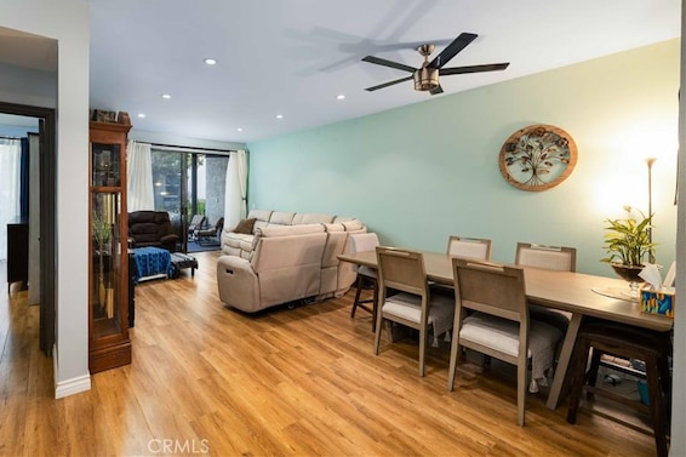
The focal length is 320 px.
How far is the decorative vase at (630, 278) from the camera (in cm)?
205.5
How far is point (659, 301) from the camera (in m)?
1.729
